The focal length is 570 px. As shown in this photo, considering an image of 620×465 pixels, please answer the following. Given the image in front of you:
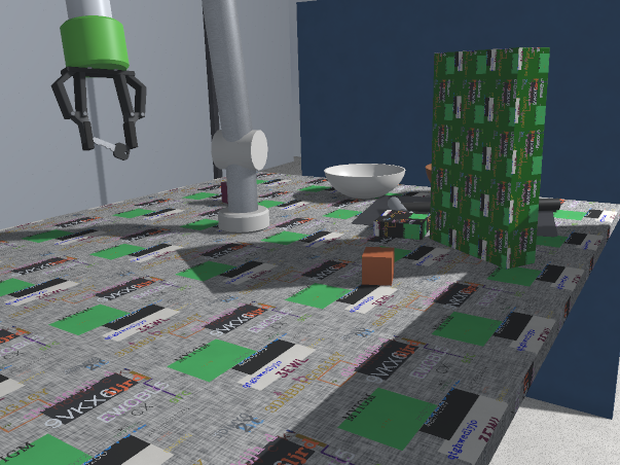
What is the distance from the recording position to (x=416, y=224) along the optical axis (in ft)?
3.213

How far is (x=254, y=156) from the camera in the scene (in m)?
1.028

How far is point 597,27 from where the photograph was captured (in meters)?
1.389

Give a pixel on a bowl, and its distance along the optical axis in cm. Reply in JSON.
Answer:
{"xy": [364, 184], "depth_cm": 126.2}

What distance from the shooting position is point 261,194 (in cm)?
139.1

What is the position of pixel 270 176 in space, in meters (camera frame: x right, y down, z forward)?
(-0.111, -0.160, 1.640)

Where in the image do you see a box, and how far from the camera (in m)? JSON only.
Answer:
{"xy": [402, 224], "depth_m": 0.989}

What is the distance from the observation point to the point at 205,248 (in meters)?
0.973

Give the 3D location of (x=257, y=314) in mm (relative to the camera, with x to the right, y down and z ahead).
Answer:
(-63, 99, 701)

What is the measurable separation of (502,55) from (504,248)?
0.271 m

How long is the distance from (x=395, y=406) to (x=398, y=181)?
85.3 centimetres

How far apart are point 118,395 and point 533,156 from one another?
0.613 meters

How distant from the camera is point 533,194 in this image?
818mm

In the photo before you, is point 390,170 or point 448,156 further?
point 390,170

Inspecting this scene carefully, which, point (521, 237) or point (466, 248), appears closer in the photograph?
point (521, 237)

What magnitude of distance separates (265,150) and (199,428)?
2.198 feet

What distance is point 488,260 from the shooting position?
85.9 cm

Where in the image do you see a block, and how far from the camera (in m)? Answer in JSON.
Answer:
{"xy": [377, 265], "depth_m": 0.776}

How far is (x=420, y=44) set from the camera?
5.412ft
